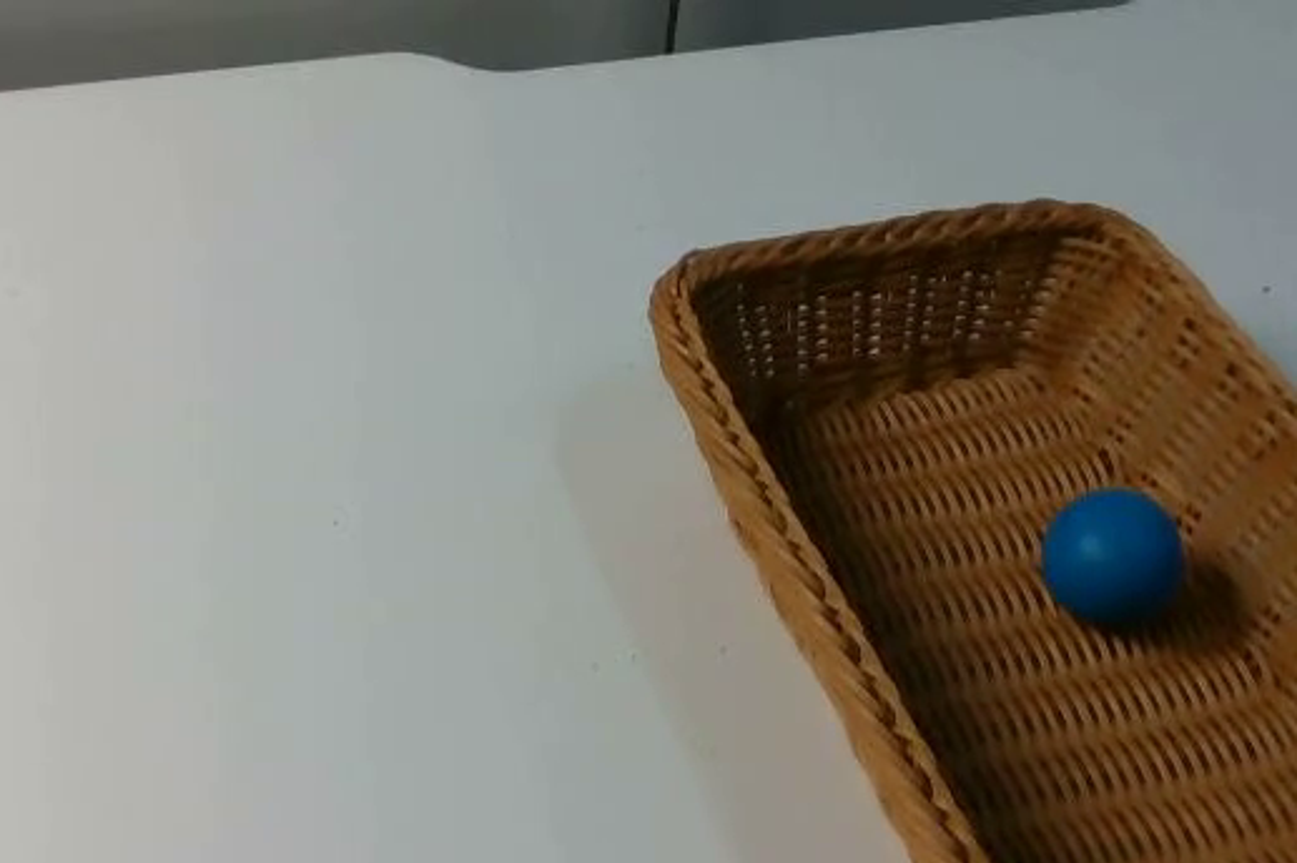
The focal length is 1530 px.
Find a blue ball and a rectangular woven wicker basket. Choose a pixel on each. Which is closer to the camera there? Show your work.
Blue ball: at (1110, 550), depth ~ 49.2 cm
Rectangular woven wicker basket: at (904, 390), depth ~ 59.3 cm
Comparison: 49.2 < 59.3
Closer to the camera: blue ball
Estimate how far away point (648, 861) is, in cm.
46.4
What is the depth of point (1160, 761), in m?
0.483
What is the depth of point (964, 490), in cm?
55.9
